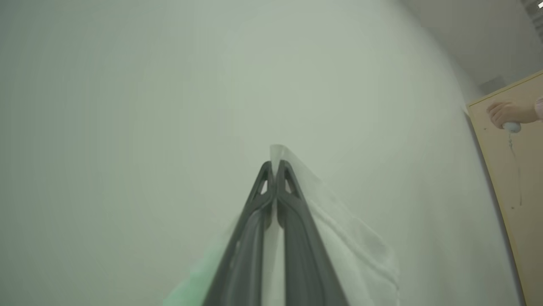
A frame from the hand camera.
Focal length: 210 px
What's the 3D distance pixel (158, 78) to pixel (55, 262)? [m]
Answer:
0.324m
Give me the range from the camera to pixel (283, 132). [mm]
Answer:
470mm
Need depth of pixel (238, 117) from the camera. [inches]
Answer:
16.9in
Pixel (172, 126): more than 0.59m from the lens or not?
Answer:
no
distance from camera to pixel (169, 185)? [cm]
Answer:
34.0cm
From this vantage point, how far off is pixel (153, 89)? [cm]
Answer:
37.2cm
